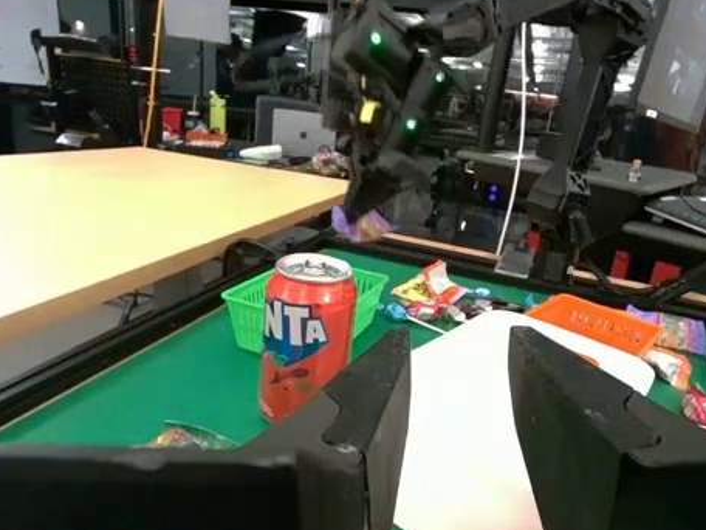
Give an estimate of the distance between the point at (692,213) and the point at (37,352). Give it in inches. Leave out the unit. 45
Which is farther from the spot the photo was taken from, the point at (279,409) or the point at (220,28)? point at (220,28)
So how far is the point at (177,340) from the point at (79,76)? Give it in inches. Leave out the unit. 87
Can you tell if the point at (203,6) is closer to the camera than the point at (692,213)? Nope.
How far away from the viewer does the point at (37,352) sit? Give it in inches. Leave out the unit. 19
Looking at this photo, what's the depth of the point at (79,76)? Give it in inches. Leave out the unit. 89
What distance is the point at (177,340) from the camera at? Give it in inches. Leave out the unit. 20
